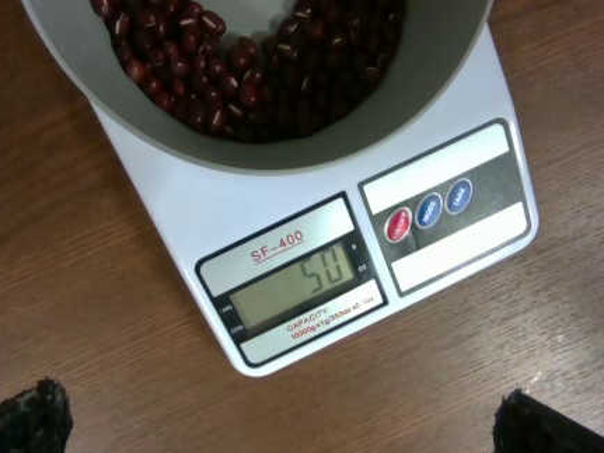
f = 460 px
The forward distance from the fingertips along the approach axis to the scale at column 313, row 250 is 10.1 cm.
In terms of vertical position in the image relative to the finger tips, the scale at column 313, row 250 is further up.
